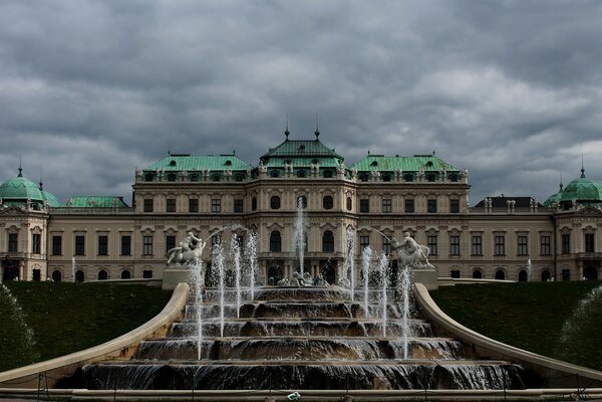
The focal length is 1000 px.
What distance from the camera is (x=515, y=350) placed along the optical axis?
4234cm

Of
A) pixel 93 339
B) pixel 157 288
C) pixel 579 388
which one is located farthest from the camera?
pixel 157 288

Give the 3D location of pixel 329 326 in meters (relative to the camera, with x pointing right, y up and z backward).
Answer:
(1.35, -5.90, -47.03)

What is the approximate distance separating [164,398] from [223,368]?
5.07 metres

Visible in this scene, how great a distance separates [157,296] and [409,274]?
14.5 meters

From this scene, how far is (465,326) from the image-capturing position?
162 feet

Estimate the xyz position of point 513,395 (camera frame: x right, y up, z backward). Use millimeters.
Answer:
(7147, -6539, -33562)

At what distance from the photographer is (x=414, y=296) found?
55.2 m

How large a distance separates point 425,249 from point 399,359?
56.2 ft

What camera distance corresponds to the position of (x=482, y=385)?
128 feet

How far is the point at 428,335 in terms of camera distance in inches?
1932

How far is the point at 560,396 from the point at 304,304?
20371 millimetres

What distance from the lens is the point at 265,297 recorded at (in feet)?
190

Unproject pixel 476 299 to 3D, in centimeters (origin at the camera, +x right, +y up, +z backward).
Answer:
(971, -548, -5528)

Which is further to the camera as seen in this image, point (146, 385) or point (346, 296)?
point (346, 296)

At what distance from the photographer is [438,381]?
126 ft

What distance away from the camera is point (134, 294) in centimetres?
5638

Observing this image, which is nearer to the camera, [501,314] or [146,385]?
[146,385]

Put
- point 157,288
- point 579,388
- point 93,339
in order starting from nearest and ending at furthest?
point 579,388 → point 93,339 → point 157,288

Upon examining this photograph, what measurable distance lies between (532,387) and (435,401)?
29.0ft

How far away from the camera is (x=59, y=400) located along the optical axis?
32781 millimetres

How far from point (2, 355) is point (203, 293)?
53.9ft

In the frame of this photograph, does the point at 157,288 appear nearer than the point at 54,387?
No
